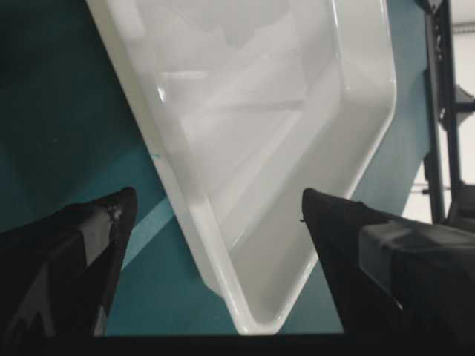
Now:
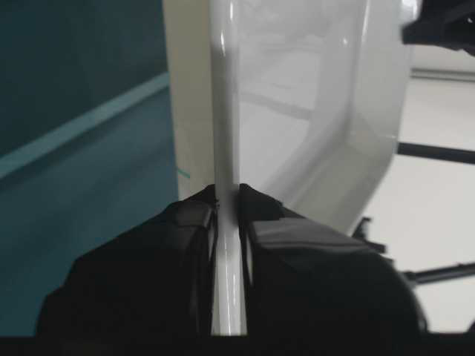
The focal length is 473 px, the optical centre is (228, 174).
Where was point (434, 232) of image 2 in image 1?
out of view
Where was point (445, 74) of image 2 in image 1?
[469, 26]
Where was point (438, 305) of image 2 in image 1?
out of view
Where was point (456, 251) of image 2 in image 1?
out of view
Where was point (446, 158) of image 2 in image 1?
out of view
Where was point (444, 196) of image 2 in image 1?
out of view
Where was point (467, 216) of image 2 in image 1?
out of view
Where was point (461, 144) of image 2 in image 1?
out of view
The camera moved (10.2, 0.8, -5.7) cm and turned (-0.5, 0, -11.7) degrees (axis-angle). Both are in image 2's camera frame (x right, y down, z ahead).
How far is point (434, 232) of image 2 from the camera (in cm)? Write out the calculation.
Same point in image 1: out of view, so can't triangulate
Depth by eye ≈ 145.3 cm
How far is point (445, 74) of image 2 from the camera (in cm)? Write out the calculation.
Same point in image 1: (469, 26)
Lens distortion: small
Corrected for the turn = (469, 26) rotated by (0.5, 0, 11.7) degrees = (495, 74)
Shift in x = 495 - 445 = 50 px
Pixels from centre = 495 - 228 = 267 px
Depth = (focal length · move right - pixels from centre · move ahead) / shift = (473 · 10.2 - 267 · (-5.7)) / 50 = (4824.6 - (-1521.9)) / 50 = 6346.5 / 50 = 126.9 cm
